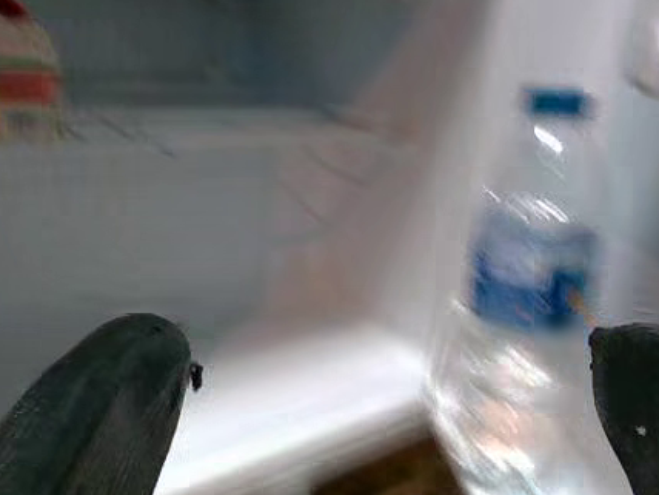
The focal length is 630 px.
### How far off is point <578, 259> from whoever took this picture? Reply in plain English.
About 28.0 cm.

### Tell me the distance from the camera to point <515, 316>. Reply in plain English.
It's about 29.3 cm away.

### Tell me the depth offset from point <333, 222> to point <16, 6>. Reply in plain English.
Approximately -23.2 cm.

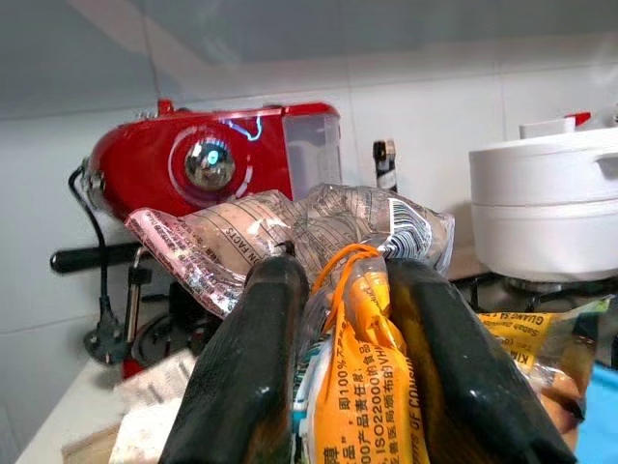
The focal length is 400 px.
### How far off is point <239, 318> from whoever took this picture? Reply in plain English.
About 7.0 cm.

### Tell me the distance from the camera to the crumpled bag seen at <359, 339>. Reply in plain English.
It's about 8.0 cm away.

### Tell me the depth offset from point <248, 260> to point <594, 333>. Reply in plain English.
Approximately -4.6 cm.

